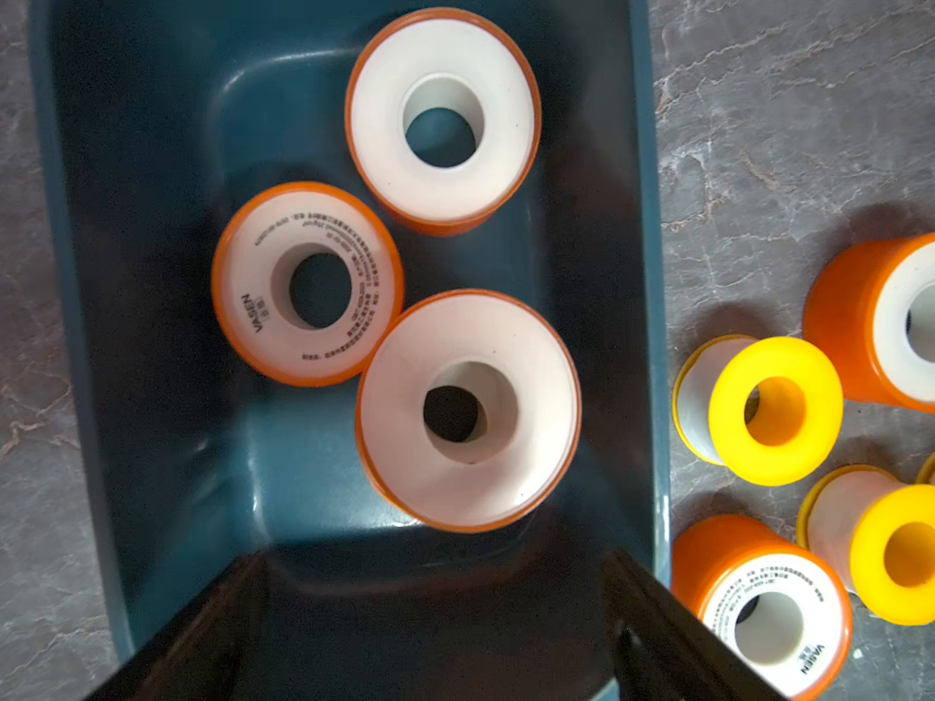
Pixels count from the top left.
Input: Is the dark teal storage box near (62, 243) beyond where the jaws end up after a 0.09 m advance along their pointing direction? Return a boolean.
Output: false
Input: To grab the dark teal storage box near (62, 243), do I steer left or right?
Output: left
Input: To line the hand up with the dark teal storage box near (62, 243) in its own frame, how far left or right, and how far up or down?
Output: left by 0.100 m and up by 0.064 m
